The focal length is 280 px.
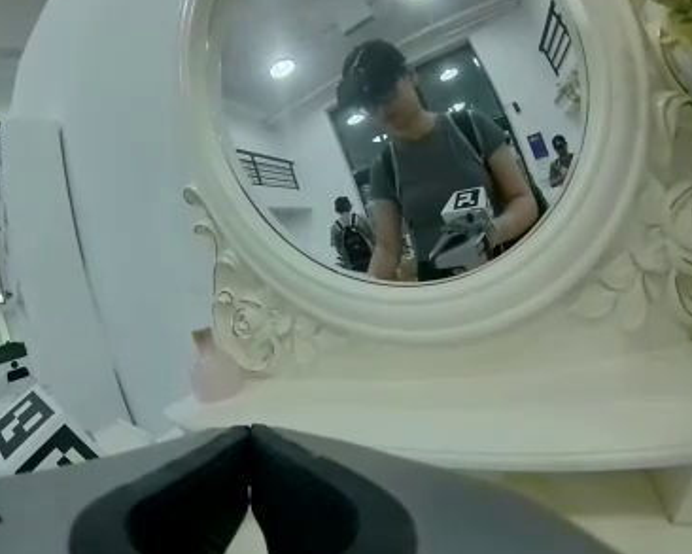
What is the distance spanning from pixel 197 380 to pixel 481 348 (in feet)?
1.163

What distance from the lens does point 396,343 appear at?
0.999 ft

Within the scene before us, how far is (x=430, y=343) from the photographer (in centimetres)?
29.2

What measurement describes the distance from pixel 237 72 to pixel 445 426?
0.502m

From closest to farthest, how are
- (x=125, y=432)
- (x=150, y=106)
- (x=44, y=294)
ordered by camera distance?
(x=125, y=432)
(x=150, y=106)
(x=44, y=294)

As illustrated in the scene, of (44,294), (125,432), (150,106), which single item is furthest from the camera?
(44,294)

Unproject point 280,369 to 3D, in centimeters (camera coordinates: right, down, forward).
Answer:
(-8.7, 13.1, 38.1)

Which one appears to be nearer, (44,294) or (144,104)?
(144,104)

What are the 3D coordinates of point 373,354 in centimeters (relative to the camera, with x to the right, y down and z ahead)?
(3.3, 8.6, 32.5)

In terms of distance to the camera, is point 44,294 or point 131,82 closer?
point 131,82

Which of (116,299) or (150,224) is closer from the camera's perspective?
(150,224)

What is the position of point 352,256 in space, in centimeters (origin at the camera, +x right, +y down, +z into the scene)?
(0.8, -2.5, 34.6)

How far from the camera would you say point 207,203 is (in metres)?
0.366

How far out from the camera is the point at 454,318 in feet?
0.893

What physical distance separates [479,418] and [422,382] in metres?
0.087

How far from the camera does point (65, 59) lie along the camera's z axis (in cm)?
61.9

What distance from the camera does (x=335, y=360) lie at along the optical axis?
13.59 inches

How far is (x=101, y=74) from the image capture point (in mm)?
514

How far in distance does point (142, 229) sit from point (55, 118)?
3.144ft

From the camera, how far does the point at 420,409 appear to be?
256 millimetres

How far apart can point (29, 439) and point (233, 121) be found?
45.3 centimetres

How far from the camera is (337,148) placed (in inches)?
13.20

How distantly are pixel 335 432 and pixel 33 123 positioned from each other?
1.412 meters
